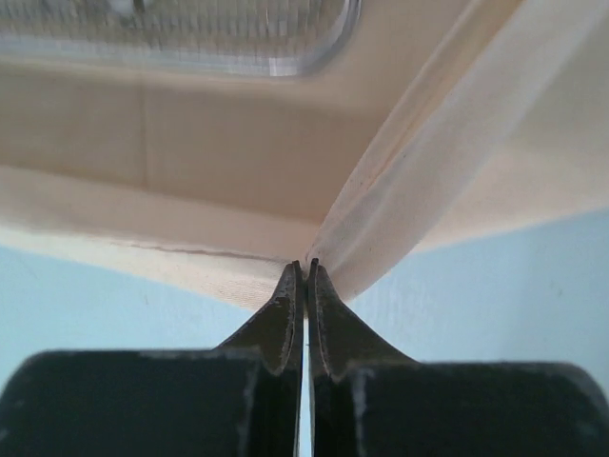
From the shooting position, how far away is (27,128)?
0.240 m

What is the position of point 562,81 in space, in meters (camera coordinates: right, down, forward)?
(0.122, -0.069, 0.189)

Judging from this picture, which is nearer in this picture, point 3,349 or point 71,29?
point 71,29

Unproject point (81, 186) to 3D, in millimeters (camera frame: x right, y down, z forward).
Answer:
(-133, -25, 246)

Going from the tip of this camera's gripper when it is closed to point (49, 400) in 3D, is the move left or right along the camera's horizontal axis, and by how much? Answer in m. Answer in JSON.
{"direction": "left", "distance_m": 0.020}

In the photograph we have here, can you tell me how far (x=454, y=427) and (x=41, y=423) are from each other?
31mm

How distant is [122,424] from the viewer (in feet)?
0.099

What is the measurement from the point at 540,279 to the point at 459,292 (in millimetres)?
44

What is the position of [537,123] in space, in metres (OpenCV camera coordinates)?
(0.113, -0.051, 0.197)

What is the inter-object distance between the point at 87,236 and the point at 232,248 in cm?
8.9

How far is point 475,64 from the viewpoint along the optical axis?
0.193 m

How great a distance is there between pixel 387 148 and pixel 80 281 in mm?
211

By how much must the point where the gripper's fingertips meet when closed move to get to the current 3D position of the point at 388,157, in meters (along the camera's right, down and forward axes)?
(0.043, -0.053, 0.062)

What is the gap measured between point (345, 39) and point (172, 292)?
0.178 m

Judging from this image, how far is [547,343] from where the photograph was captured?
0.230 meters

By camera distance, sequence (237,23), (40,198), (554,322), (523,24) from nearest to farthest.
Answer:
(523,24) < (237,23) < (554,322) < (40,198)

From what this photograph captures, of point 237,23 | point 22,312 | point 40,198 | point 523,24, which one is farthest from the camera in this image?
point 22,312

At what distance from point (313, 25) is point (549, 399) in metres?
0.203

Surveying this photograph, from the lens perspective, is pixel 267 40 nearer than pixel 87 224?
Yes

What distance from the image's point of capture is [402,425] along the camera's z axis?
0.099 feet

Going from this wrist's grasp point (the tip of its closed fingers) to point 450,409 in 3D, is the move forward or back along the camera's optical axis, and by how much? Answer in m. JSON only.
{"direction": "back", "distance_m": 0.119}

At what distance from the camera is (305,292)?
117mm

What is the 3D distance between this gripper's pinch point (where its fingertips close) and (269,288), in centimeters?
8.7

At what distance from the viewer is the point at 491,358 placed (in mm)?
238

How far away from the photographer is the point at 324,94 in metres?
0.209

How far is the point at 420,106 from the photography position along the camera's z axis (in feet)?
0.666
